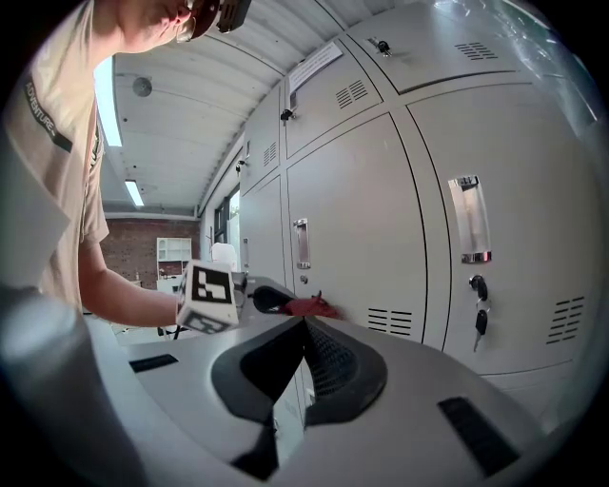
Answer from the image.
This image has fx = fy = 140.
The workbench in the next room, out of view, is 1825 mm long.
1. How far is the spot at pixel 272,150 located from the door @ 358,228? (in inches) Number only.
14.6
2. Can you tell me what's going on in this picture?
A fisheye view past a gripper's dark jaws shows a person in a light T-shirt beside a row of grey metal cabinets in a room with a brick wall at the back.
3. Estimate the depth separation of the spot at pixel 272,150 relative to the spot at pixel 402,286. (in inches) Number only.
8.8
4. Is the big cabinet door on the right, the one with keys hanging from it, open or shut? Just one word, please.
Shut
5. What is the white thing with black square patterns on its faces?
It is a cube-like block printed with black-and-white fiducial markers.
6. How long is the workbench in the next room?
The workbench in the next room is 1825 mm long.
